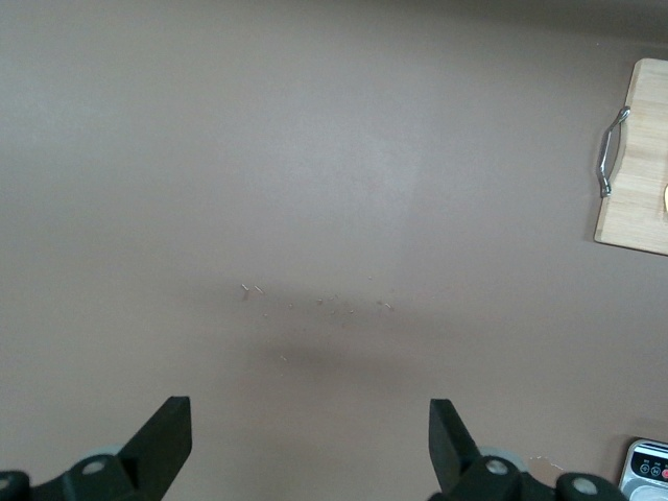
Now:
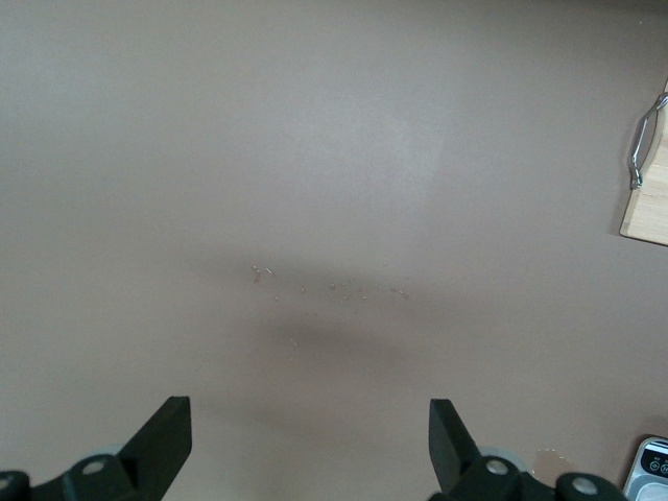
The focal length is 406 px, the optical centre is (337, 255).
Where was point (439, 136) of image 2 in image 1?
[417, 153]
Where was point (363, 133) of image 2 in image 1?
[344, 152]
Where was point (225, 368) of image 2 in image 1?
[217, 387]
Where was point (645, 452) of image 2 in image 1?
[634, 455]
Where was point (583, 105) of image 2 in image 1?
[551, 120]
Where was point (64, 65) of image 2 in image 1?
[56, 97]
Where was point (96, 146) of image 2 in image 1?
[87, 173]
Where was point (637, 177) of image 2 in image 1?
[606, 186]
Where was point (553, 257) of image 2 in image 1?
[532, 265]
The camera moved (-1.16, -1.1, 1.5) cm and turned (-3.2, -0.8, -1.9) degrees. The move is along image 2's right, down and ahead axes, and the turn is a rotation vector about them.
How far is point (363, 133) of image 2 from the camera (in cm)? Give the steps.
In image 1: (344, 152)
Lens distortion: small
Corrected for the turn = (344, 152) rotated by (3.2, 0.8, 1.9) degrees = (354, 128)
Parallax in x = 354 - 363 = -9 px, too small to triangulate
Estimated depth ≈ 52.3 cm
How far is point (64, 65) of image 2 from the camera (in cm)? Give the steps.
In image 1: (56, 97)
Lens distortion: small
Corrected for the turn = (56, 97) rotated by (3.2, 0.8, 1.9) degrees = (63, 63)
Parallax in y = 63 - 65 = -2 px, too small to triangulate
Estimated depth ≈ 53.4 cm
